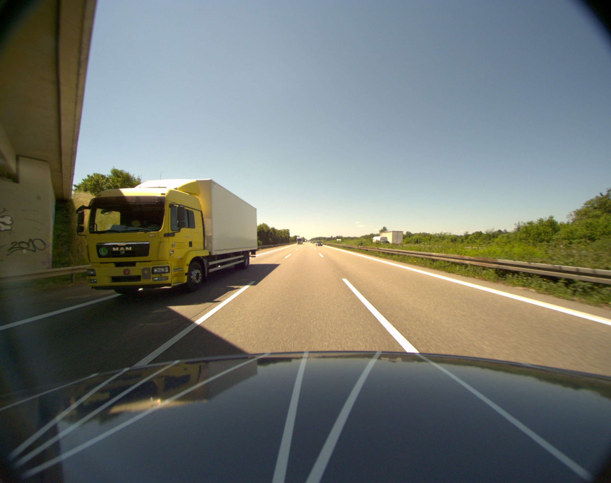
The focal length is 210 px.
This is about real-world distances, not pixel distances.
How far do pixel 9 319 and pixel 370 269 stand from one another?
12.3 metres

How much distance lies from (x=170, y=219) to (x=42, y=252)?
10.6m

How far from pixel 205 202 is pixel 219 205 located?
2.53 feet

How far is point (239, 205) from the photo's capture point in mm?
11500

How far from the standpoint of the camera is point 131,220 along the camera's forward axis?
713 centimetres

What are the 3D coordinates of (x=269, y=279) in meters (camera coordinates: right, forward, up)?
(-1.63, 9.42, -1.57)

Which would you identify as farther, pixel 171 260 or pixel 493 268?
pixel 493 268

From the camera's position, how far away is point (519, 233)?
102 ft

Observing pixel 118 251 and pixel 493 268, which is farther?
pixel 493 268

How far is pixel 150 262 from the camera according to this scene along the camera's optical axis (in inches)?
226

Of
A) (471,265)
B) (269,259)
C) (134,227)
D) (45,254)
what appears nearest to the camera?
(134,227)

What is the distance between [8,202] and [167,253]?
34.0 feet

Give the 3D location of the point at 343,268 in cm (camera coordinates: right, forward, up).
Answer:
(210, 1212, -141)

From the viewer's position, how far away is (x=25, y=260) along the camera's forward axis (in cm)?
1008

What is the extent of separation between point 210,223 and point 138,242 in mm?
2680

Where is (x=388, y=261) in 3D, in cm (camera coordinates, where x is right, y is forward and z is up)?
(574, 1512, -123)

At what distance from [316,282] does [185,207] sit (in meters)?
5.34

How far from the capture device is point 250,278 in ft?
32.5

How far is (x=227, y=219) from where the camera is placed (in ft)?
31.9

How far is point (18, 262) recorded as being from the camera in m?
9.84

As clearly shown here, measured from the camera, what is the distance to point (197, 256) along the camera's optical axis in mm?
7102

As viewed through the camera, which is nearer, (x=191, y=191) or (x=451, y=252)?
(x=191, y=191)

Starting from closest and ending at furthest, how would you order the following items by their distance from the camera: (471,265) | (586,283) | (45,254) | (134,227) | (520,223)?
(586,283) < (134,227) < (471,265) < (45,254) < (520,223)
